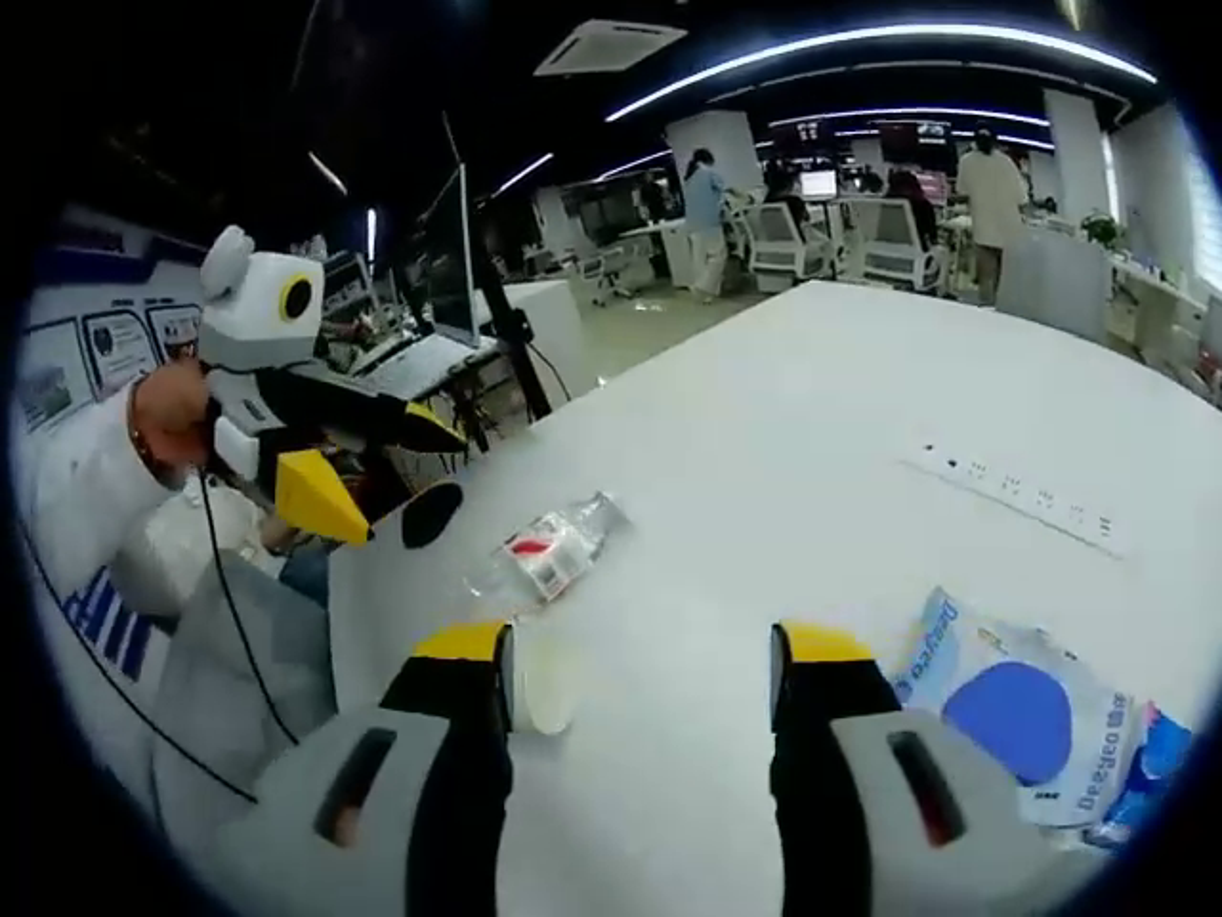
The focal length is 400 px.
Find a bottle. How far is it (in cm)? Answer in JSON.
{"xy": [548, 553], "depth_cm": 29.4}
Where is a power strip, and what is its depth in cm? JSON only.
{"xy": [957, 467], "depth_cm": 29.9}
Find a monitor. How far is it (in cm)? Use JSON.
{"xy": [447, 224], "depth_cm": 46.5}
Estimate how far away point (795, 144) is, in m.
2.41
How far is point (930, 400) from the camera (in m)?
0.39
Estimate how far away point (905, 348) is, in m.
0.51
